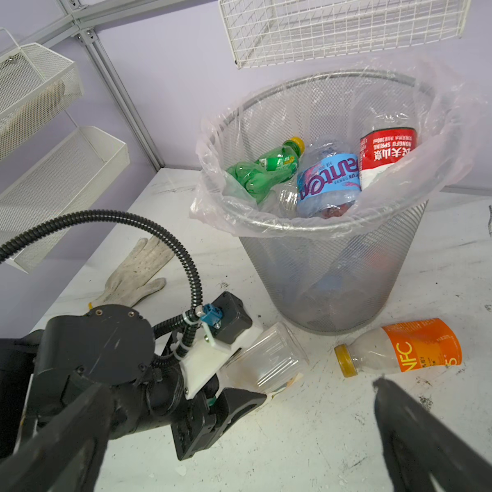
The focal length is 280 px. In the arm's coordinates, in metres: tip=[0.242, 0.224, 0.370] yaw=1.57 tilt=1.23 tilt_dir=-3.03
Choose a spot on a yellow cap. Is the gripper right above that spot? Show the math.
Yellow cap: pixel (342, 354)
Where the gripper would land: (320, 476)
Offset right in the image ≈ 0.059 m
Offset up in the image ≈ 0.119 m
Image right, in the arm's axes = (cos(yaw), sin(yaw)) = (cos(1.57), sin(1.57)) = (0.001, 1.000)
Image up, in the arm's axes = (-sin(yaw), cos(yaw)) = (-1.000, 0.001)
Move = offset right × image right + offset up × image up = 0.059 × (0.001, 1.000) + 0.119 × (-1.000, 0.001) = (-0.119, 0.059) m
New position = tip + move = (0.242, 0.224) + (-0.119, 0.059) = (0.123, 0.283) m
Length of the move = √((-0.119)² + 0.059²) = 0.133 m
Lined up (within 0.02 m)? 0.133 ≥ 0.02, so no
